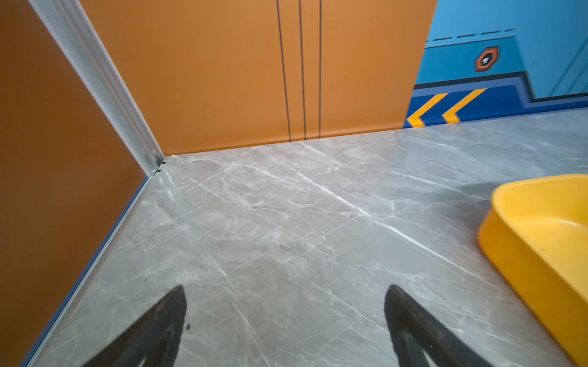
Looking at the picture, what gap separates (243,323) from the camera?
224mm

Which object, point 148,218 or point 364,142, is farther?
point 364,142

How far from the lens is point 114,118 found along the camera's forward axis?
1.354 feet

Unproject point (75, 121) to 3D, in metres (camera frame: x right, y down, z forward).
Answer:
(-0.352, -0.092, 0.338)

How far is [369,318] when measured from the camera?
217 millimetres

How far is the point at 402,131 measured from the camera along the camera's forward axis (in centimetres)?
46.5

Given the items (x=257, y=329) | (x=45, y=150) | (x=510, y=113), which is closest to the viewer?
(x=257, y=329)

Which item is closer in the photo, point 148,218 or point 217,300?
point 217,300

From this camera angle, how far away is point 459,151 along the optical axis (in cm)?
39.7

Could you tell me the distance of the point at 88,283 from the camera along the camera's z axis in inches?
10.84

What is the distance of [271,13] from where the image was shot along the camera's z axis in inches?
14.29

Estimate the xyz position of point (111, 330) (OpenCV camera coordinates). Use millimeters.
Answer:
(-200, 158, 231)

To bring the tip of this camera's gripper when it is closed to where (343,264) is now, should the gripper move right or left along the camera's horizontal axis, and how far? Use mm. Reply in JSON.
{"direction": "right", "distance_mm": 69}

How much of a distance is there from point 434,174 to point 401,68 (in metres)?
0.217

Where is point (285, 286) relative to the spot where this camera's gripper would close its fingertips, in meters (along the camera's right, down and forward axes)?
(-0.004, 0.068, 0.154)

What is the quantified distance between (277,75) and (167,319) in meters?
0.425

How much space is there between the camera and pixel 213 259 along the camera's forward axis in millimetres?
283

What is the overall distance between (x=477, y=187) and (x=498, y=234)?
13.1 cm

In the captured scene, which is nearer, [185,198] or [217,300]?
[217,300]

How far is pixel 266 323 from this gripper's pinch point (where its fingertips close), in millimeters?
161

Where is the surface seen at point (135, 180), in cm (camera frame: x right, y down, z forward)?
(-32.9, -0.1, 44.0)

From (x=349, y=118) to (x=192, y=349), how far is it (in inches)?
18.42

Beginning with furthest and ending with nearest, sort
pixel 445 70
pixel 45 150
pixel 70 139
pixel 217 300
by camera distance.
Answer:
pixel 445 70, pixel 70 139, pixel 45 150, pixel 217 300

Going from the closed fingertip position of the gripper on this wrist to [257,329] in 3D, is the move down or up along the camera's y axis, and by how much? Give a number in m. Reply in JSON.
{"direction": "down", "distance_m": 0.097}

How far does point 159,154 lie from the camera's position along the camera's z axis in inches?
19.76

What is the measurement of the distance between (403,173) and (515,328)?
0.735 ft

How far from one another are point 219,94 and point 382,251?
409 millimetres
